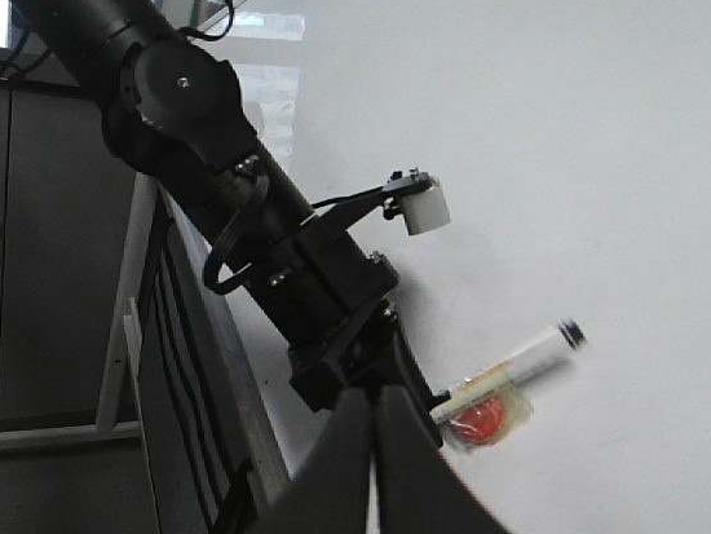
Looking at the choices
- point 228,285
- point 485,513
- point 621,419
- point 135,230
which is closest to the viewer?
point 485,513

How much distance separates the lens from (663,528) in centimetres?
28.2

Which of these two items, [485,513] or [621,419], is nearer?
[485,513]

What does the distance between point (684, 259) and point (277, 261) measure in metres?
0.220

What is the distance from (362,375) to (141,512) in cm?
114.4

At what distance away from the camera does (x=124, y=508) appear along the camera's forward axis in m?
1.288

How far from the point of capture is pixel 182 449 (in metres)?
0.707

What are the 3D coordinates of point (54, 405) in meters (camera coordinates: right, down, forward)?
(-0.588, 0.271, 1.272)

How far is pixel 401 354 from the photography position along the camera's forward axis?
0.335 m

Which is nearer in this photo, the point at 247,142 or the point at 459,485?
the point at 459,485

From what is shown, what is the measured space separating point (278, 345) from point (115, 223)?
0.721 m

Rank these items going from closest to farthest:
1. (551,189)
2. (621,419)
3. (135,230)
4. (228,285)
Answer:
(621,419), (228,285), (551,189), (135,230)

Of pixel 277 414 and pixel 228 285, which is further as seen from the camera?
pixel 277 414

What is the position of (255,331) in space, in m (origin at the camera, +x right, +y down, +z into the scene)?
(-0.076, 0.049, 0.484)

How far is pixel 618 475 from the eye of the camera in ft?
0.994

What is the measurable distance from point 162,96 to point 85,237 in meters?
0.845

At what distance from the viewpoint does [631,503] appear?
29.4 cm

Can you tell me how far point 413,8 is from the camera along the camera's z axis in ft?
1.993

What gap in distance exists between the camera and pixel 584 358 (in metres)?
0.342

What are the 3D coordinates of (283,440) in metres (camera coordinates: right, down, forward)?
(-0.046, 0.112, 0.414)

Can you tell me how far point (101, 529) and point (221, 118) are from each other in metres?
1.164

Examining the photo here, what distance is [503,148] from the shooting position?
454 millimetres

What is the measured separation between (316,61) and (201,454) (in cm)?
41.7
